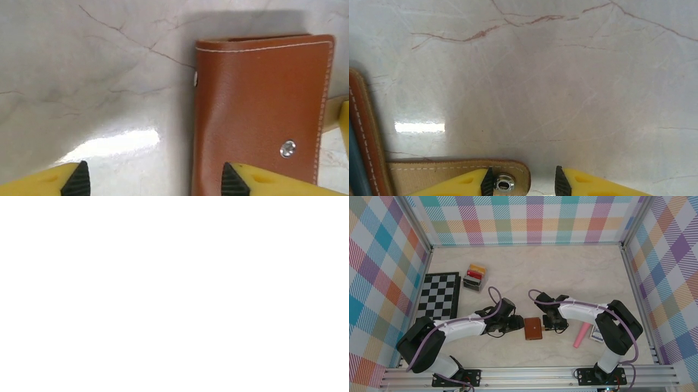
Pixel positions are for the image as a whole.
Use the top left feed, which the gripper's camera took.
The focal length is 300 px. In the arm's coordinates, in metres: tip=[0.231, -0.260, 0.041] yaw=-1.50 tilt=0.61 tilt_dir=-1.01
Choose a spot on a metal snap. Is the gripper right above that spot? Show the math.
Metal snap: at (287, 149)
Spot straight below the gripper: (120, 148)
Gap right in the picture ≈ 0.075 m
Gap up in the picture ≈ -0.011 m
Picture right, in the arm's axes = (cos(yaw), sin(yaw)) = (cos(-1.50), sin(-1.50)) = (0.071, -0.997)
Picture up, in the arm's axes = (-sin(yaw), cos(yaw)) = (0.997, 0.071)
Move = gap right × picture right + gap up × picture up = 0.075 × (0.071, -0.997) + (-0.011) × (0.997, 0.071) = (-0.006, -0.076) m
Goal = tip + move = (0.231, -0.260) + (-0.006, -0.076) = (0.225, -0.336) m
Distance to move = √((-0.006)² + (-0.076)²) = 0.076 m
Lined up (within 0.02 m)? 0.076 ≥ 0.02, so no
